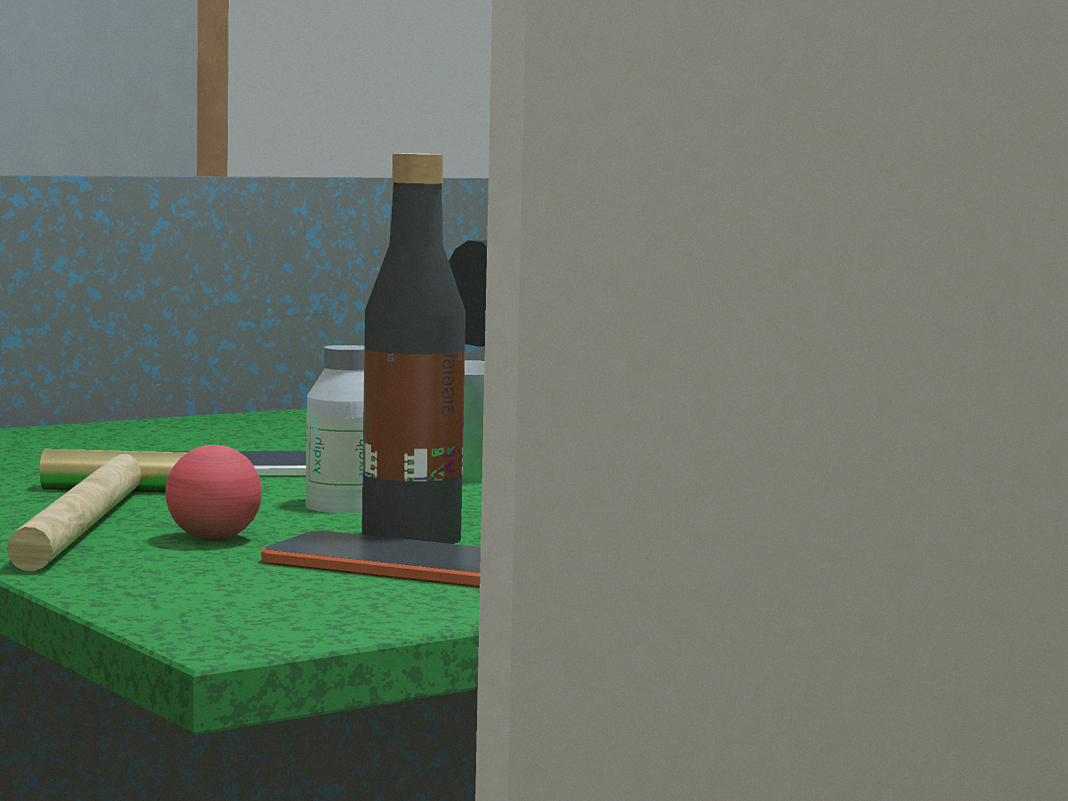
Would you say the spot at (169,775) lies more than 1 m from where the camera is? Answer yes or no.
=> Yes
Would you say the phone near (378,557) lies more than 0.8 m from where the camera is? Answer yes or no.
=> Yes
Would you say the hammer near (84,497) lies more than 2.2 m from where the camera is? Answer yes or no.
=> No
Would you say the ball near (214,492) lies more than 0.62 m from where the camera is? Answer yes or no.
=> Yes
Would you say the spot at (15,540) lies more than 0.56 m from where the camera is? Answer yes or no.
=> Yes
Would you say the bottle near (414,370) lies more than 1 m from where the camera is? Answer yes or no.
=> Yes
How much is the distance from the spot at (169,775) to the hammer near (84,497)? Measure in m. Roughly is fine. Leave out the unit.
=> 0.6
